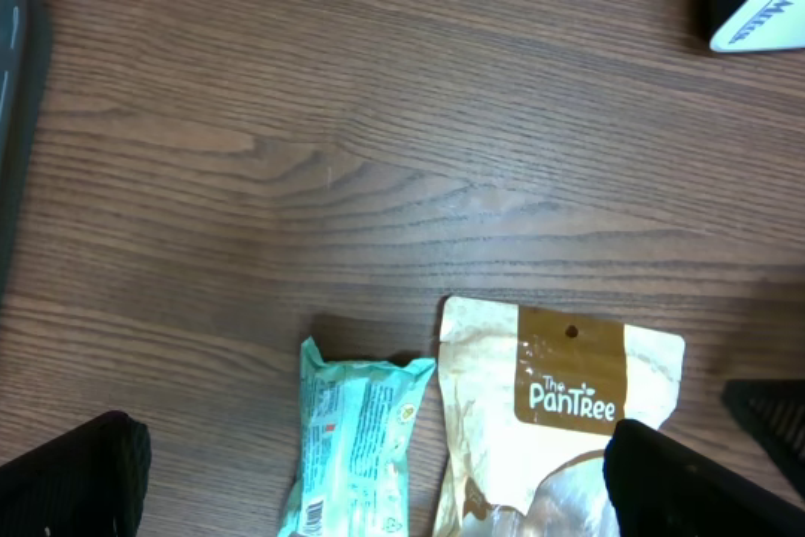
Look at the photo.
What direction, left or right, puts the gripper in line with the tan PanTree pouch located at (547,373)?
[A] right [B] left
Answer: A
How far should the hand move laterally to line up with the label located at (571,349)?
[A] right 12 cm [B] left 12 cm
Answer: A
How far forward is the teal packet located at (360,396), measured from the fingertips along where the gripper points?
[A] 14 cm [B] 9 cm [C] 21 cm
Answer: A
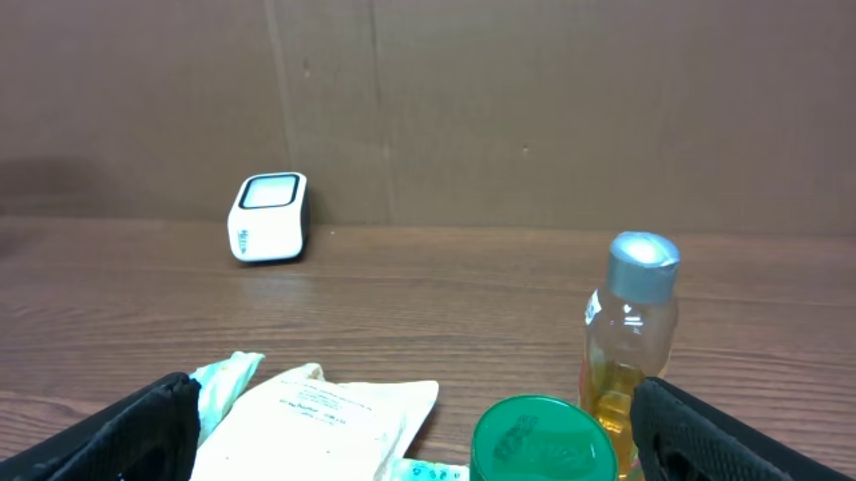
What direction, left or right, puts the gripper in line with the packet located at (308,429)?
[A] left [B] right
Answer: A
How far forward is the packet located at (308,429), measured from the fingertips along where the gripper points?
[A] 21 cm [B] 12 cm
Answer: B
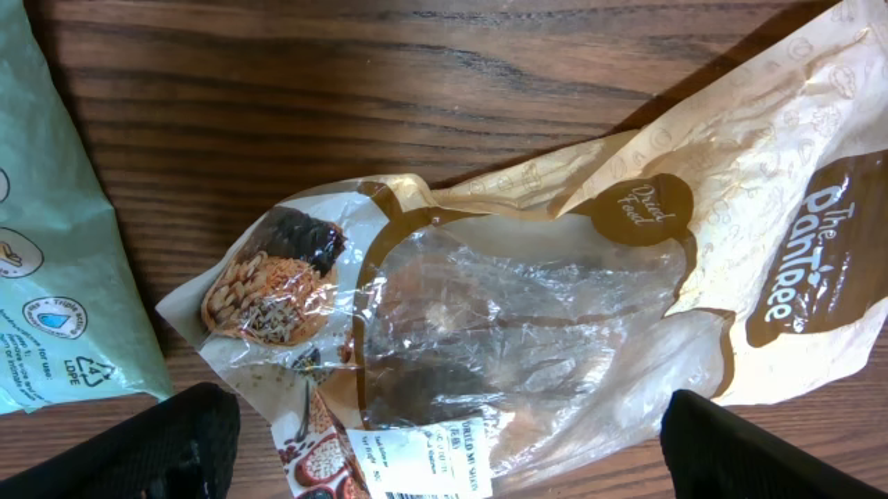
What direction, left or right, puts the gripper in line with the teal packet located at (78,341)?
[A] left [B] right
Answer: A
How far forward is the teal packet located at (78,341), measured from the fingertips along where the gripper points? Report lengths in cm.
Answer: 2 cm
